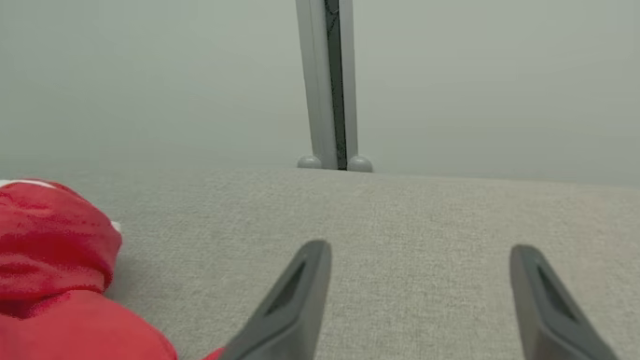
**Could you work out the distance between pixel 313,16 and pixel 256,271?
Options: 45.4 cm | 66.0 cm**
45.4 cm

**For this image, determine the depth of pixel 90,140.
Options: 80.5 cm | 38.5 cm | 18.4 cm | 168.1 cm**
80.5 cm

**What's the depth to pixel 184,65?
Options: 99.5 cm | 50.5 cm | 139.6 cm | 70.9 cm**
70.9 cm

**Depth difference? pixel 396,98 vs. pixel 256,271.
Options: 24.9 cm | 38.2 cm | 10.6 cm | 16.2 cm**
38.2 cm

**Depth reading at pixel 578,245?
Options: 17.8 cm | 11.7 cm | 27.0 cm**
27.0 cm

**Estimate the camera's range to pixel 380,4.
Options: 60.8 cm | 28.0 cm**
60.8 cm

